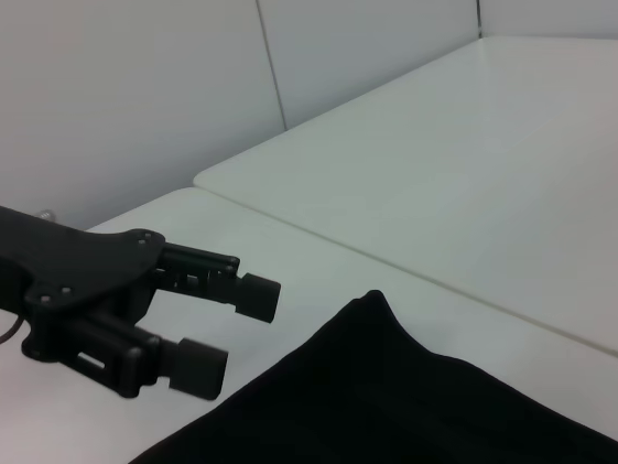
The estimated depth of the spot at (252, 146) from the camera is 935 millimetres.
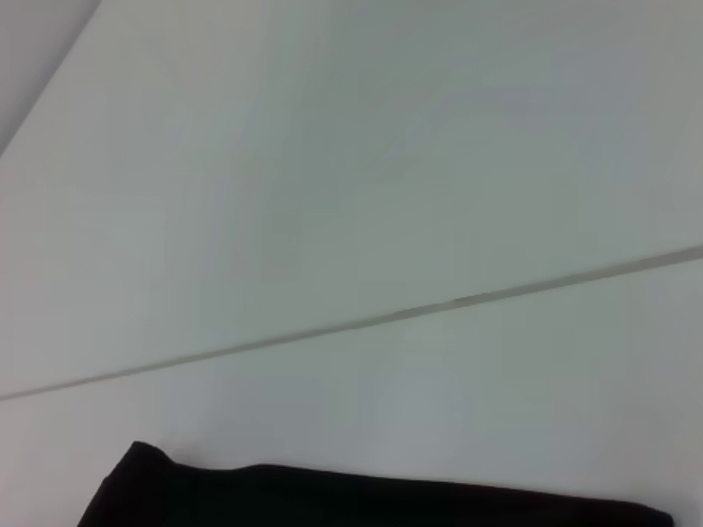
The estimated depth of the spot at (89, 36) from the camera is 1024 millimetres.
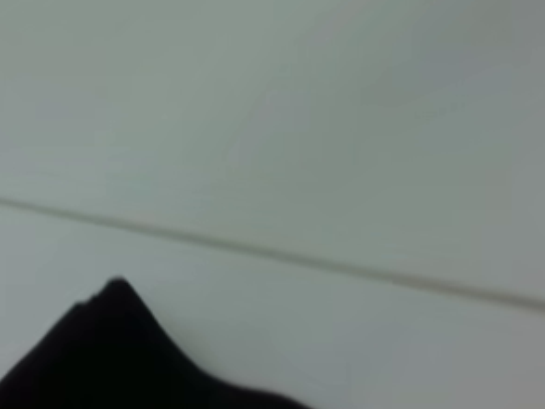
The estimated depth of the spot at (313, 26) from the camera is 640 millimetres.
